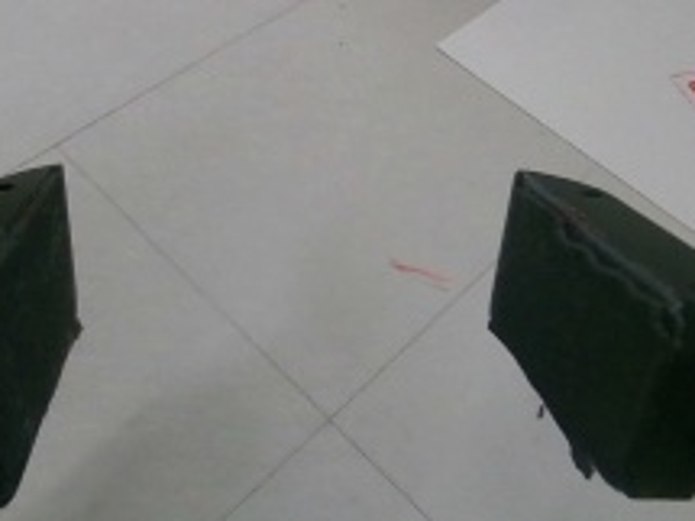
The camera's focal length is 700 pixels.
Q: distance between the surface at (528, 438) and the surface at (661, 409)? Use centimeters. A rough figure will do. Somewhere around 7 cm.
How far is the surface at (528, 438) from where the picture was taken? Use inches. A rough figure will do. I'd estimate 6 in.
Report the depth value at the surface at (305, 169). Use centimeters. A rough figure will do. It's 17 cm away.
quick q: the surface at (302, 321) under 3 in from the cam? No
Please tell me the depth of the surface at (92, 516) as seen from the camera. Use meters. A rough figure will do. The surface at (92, 516) sits about 0.12 m away.
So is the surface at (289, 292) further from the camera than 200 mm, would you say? No
